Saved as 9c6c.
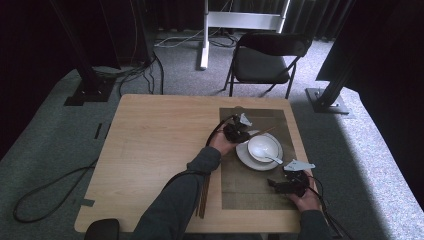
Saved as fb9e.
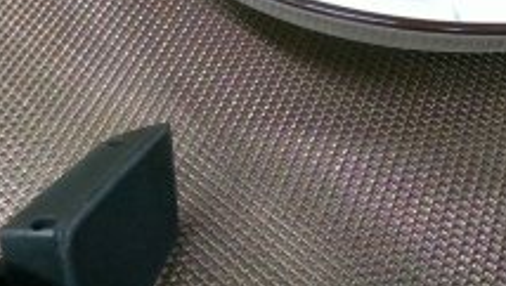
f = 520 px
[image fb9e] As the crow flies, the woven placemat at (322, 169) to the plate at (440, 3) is five centimetres.
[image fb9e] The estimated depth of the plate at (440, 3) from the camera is twelve centimetres.
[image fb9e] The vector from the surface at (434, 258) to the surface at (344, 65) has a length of five centimetres.
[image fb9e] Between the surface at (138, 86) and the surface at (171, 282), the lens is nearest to the surface at (171, 282).
